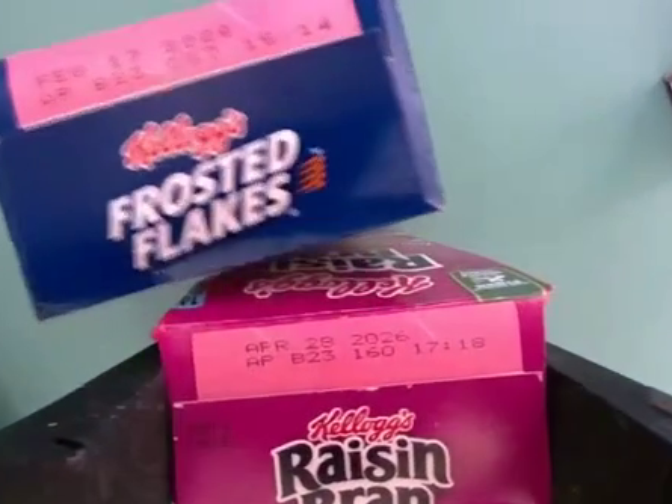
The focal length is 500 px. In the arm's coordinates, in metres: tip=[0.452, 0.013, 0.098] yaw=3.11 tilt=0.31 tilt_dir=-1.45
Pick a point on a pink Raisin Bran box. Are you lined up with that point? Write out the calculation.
Pink Raisin Bran box: pixel (361, 400)
Spot straight below the gripper: (363, 356)
Gap right in the image: about -0.002 m
Gap up in the image: about -0.001 m
Image right, in the arm's axes = (cos(yaw), sin(yaw)) = (cos(3.11), sin(3.11)) = (-1.000, 0.032)
Image up, in the arm's axes = (-sin(yaw), cos(yaw)) = (-0.032, -1.000)
Move = gap right * image right + gap up * image up = -0.002 * (-1.000, 0.032) + (-0.001) * (-0.032, -1.000) = (0.002, 0.001) m
Goal = tip + move = (0.452, 0.013) + (0.002, 0.001) = (0.454, 0.014) m
Length of the move = sqrt(0.002^2 + 0.001^2) = 0.002 m
Lined up (within 0.02 m)? 0.002 < 0.02, so yes
